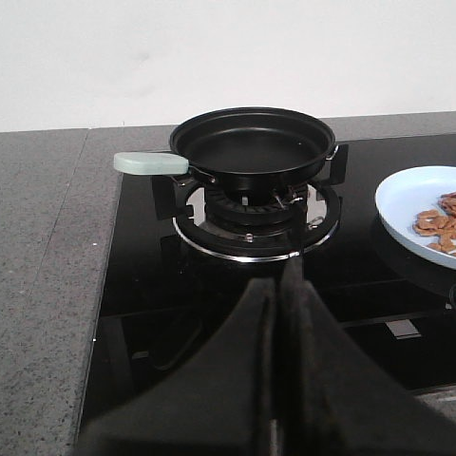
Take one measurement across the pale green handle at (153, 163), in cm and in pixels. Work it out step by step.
True size ≈ 6.0 cm
Edges: (113, 162), (188, 164)
Apparent size = sqrt((188 - 113)^2 + (164 - 162)^2) = 75 px
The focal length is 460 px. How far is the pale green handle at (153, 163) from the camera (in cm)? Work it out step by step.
Distance from the camera = focal length * true size / apparent size = 460 * 6.0 / 75 = 36.8 cm
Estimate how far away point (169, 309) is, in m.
0.382
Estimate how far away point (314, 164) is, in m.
0.426
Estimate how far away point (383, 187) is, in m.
0.517
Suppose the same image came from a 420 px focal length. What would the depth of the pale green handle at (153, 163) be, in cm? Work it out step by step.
Distance from the camera = focal length * true size / apparent size = 420 * 6.0 / 75 = 33.6 cm
